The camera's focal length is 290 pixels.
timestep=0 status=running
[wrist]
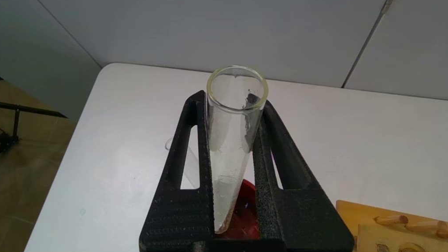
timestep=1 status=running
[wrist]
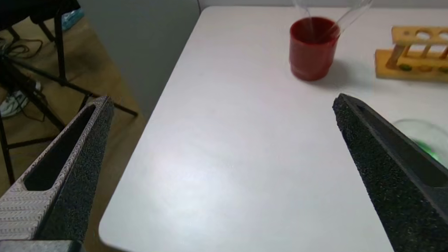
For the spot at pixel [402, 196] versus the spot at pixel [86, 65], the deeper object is the spot at pixel [86, 65].
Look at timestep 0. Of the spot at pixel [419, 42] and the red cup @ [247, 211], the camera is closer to the spot at pixel [419, 42].
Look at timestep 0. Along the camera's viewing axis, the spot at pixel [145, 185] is 398 millimetres out.
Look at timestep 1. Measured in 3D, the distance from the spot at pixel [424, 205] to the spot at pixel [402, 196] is 9 millimetres.
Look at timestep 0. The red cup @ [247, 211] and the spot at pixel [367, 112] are 212 millimetres apart.
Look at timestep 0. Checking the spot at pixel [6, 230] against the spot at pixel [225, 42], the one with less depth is the spot at pixel [225, 42].
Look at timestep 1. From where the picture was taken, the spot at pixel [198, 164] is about 474 millimetres away.
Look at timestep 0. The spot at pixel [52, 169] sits 1287 millimetres from the camera.
